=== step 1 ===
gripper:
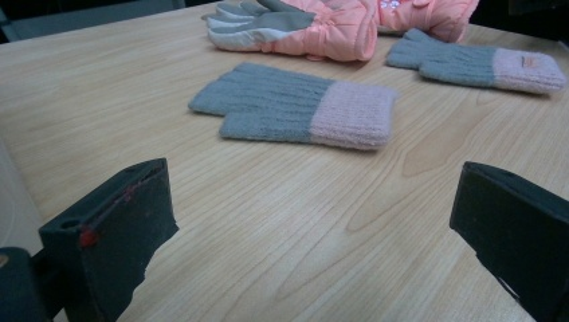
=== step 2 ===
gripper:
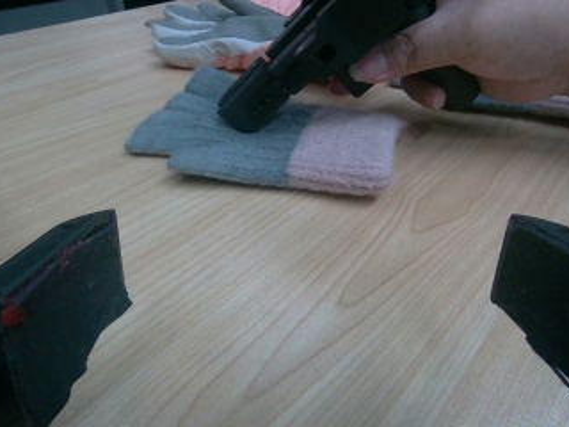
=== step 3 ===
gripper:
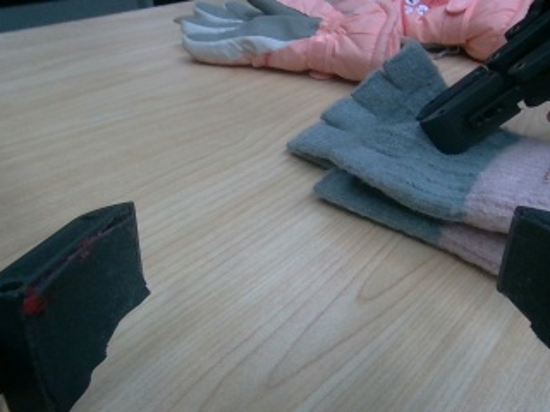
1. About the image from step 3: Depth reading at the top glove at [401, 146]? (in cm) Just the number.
19.0
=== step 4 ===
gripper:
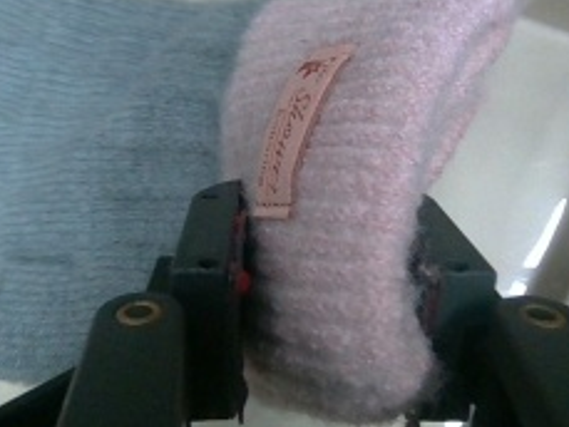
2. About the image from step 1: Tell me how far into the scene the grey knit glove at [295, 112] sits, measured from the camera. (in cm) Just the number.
22.4
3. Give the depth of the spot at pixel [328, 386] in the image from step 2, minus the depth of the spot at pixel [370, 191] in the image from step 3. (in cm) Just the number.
-5.9
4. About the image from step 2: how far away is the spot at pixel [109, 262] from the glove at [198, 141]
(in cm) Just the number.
15.2
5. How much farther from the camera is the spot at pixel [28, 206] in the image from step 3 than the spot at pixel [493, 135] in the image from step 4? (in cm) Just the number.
4.6
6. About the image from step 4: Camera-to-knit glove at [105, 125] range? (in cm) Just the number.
13.9
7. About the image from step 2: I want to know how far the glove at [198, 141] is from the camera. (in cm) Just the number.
22.9
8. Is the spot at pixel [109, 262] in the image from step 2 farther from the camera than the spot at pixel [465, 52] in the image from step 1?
no
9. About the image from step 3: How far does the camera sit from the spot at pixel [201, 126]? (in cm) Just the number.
25.7
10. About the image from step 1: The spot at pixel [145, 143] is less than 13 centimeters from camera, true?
no
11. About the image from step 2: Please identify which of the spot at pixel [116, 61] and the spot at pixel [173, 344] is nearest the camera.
spot at pixel [173, 344]
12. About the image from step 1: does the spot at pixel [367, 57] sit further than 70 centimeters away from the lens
no
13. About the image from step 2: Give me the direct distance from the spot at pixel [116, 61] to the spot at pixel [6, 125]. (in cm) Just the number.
13.0
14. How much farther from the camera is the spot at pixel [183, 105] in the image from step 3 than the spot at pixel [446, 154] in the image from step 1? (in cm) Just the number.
8.2
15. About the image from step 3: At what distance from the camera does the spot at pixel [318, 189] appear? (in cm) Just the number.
19.3
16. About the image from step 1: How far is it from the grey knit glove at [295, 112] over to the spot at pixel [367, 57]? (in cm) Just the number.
13.0
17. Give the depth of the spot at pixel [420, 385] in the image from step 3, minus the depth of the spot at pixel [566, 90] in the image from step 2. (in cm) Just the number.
-8.8
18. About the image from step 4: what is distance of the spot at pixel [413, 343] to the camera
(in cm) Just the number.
7.7
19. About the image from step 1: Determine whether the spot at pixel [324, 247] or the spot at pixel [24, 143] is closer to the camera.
spot at pixel [324, 247]
